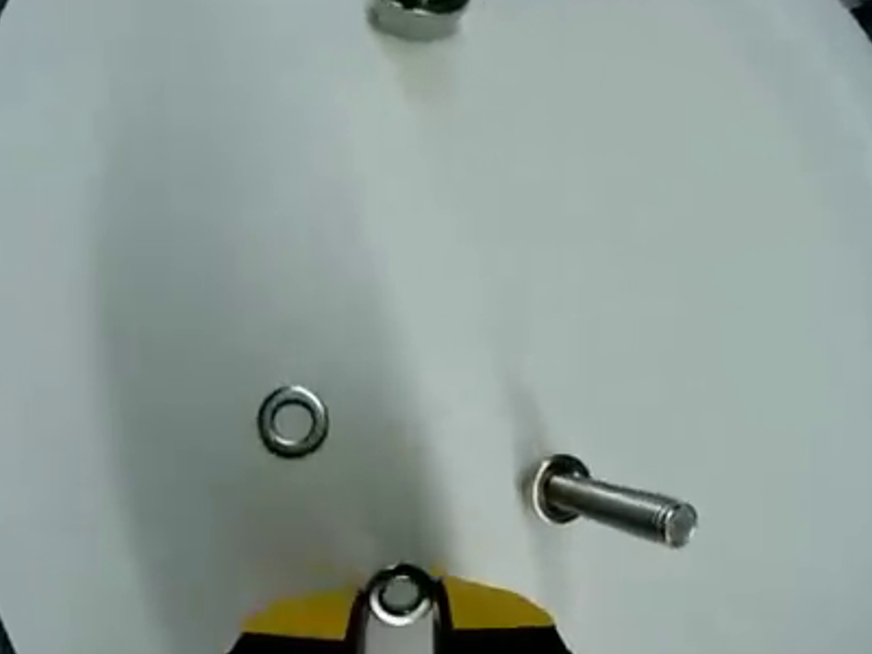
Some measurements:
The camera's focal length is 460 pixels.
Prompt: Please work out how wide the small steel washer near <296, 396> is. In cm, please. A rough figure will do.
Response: around 2 centimetres

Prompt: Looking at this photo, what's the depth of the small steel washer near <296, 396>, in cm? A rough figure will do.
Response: around 12 centimetres

